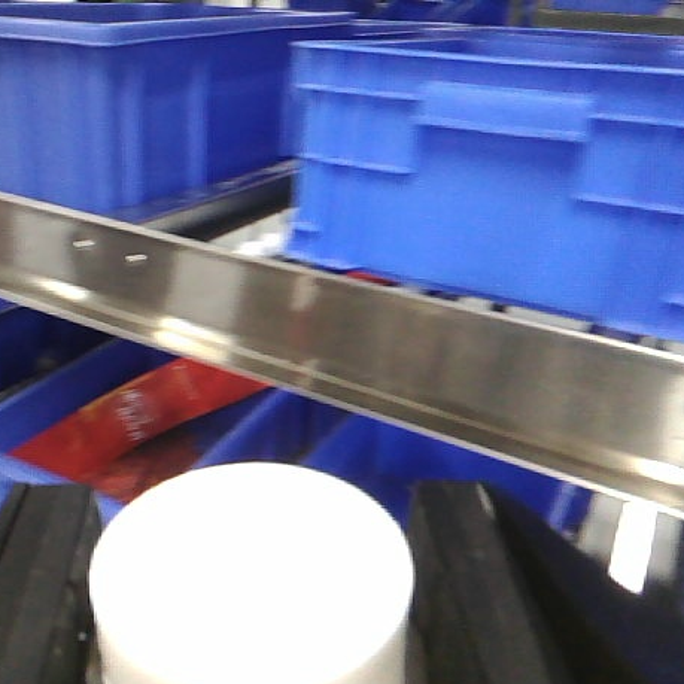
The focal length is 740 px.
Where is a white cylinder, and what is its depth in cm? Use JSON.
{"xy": [249, 584], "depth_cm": 9.2}
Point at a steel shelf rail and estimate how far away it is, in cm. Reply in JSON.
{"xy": [617, 418], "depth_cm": 45.0}
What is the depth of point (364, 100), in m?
0.53
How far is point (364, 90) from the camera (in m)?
0.53
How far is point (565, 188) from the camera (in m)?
0.47
